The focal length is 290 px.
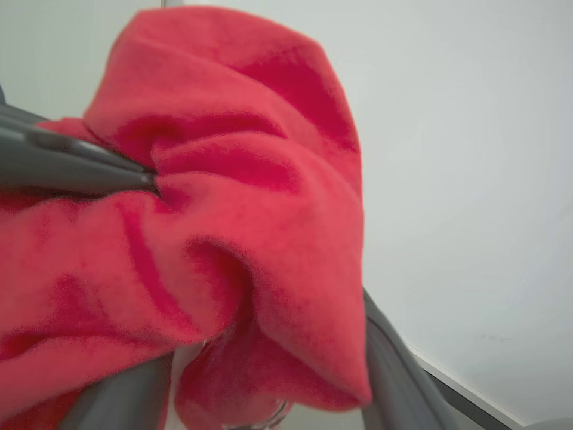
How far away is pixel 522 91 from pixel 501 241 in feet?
0.814

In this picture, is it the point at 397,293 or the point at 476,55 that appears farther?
the point at 397,293

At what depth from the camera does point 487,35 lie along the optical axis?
0.486m

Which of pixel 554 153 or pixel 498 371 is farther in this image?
pixel 498 371

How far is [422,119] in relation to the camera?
0.569 m

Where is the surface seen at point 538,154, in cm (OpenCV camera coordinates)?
(39.8, -9.6, 47.8)

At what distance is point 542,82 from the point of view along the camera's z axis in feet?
1.499

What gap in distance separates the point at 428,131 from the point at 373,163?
0.119m

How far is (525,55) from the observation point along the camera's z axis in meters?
0.463

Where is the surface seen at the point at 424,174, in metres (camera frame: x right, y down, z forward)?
(0.267, -0.079, 0.589)

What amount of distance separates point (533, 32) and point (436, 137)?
19.3cm

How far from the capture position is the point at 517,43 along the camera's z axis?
466 mm

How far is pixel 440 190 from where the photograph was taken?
576 millimetres

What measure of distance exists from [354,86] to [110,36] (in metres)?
0.548

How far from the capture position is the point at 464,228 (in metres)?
0.565

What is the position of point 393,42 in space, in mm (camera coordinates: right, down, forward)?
(197, -321, 571)

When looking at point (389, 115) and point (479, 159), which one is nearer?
point (479, 159)

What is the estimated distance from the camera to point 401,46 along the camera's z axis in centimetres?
56.5

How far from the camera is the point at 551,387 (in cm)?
52.1

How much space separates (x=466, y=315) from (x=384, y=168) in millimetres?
346

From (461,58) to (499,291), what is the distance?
419 mm
